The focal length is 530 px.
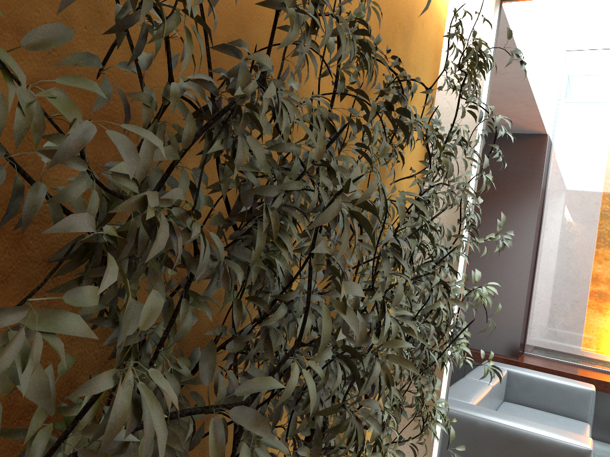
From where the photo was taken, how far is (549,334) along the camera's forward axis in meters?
5.84

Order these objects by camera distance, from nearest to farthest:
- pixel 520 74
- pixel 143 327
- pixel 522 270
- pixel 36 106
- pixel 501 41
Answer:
1. pixel 143 327
2. pixel 36 106
3. pixel 501 41
4. pixel 520 74
5. pixel 522 270

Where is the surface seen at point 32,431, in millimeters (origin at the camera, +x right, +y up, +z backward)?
(-385, -286, -746)

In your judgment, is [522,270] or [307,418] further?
[522,270]

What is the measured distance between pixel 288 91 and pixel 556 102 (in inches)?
229

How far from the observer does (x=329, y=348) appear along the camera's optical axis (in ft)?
3.10

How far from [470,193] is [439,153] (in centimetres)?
56

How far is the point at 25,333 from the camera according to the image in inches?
20.9

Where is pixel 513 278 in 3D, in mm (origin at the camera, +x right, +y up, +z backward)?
(2221, -529, -5620)

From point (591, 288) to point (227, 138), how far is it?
18.7 feet

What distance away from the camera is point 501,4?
290 centimetres

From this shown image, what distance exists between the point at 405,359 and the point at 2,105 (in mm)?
823

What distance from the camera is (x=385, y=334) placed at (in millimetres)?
1167

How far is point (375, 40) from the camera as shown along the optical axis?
5.04 feet

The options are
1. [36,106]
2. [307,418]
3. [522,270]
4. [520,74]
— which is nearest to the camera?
[36,106]

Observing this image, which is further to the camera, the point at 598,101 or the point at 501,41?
the point at 598,101

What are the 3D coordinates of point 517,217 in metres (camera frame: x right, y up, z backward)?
(2.27, 0.12, -5.65)

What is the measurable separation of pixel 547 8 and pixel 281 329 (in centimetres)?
448

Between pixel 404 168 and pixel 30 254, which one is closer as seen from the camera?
pixel 30 254

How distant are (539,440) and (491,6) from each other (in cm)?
238

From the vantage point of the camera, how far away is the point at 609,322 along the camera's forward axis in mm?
5577

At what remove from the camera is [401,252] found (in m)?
1.19

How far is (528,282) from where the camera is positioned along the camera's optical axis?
5.55 metres
